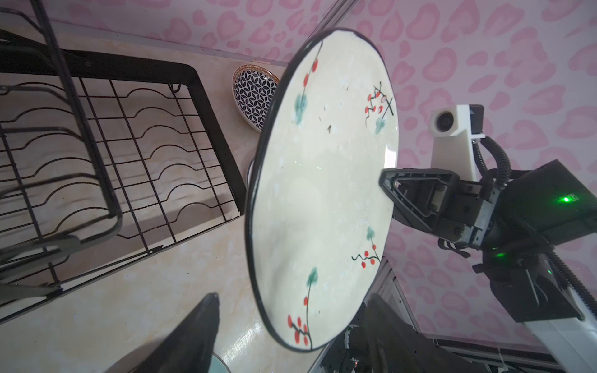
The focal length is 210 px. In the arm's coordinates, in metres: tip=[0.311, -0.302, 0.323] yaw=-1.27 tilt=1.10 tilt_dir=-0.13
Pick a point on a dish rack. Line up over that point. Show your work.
Dish rack: pixel (158, 180)
Spot straight below the gripper: (278, 303)
Error right in the picture ≈ -0.048 m
Error up in the picture ≈ 0.171 m
Picture right, in the arm's axes = (cos(yaw), sin(yaw)) = (cos(-1.27), sin(-1.27)) = (0.296, -0.955)
Picture up, in the arm's axes = (-sin(yaw), cos(yaw)) = (0.955, 0.296)
Move = error right · picture right + error up · picture up = -0.048 · (0.296, -0.955) + 0.171 · (0.955, 0.296) = (0.149, 0.096) m
Target = tip + move = (0.311, -0.302) + (0.149, 0.096) = (0.460, -0.206) m
Length of the move = √(0.149² + 0.096²) = 0.177 m
Lined up to begin with (within 0.02 m)? 0.177 ≥ 0.02, so no
